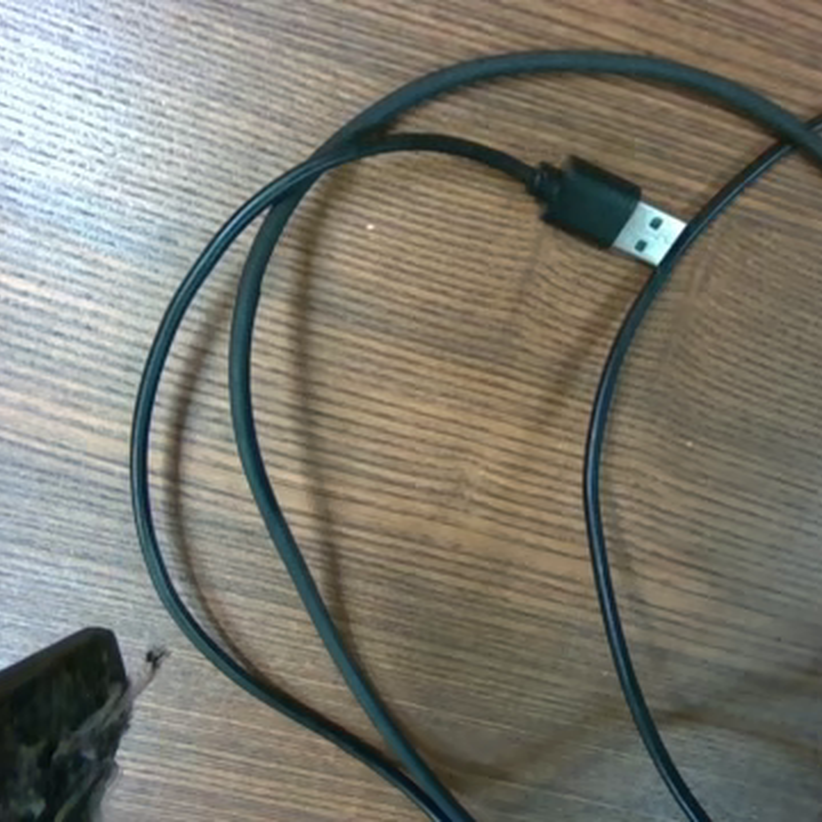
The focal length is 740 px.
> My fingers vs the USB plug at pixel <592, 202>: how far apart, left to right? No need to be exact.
Close to 2cm right.
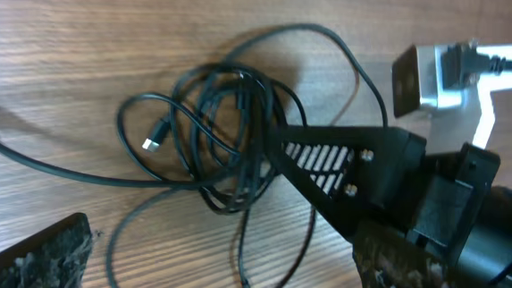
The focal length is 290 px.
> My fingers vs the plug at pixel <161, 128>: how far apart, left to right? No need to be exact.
Close to 4cm left.
